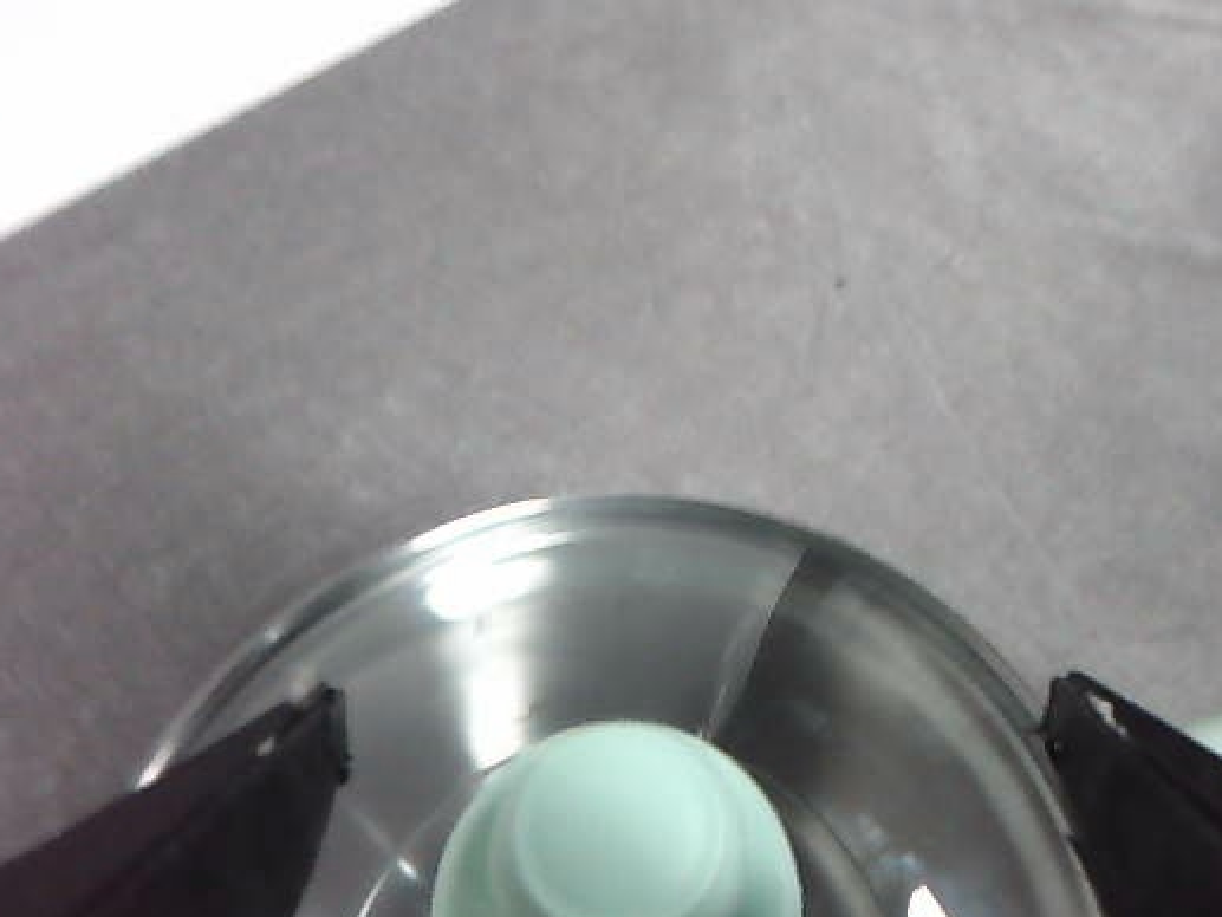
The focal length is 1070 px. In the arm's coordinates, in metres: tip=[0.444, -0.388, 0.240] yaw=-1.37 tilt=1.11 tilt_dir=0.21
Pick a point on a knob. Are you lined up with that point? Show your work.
Knob: at (615, 882)
Going straight down, the gripper lands at: (708, 793)
Gap right in the picture ≈ -0.011 m
Gap up in the picture ≈ -0.011 m
Picture right, in the arm's axes = (cos(yaw), sin(yaw)) = (cos(-1.37), sin(-1.37)) = (0.199, -0.980)
Picture up, in the arm's axes = (-sin(yaw), cos(yaw)) = (0.980, 0.199)
Move = gap right · picture right + gap up · picture up = -0.011 · (0.199, -0.980) + (-0.011) · (0.980, 0.199) = (-0.013, 0.009) m
Goal = tip + move = (0.444, -0.388) + (-0.013, 0.009) = (0.431, -0.379) m
Length of the move = √((-0.013)² + 0.009²) = 0.016 m
Lined up (within 0.02 m)? 0.016 < 0.02, so yes
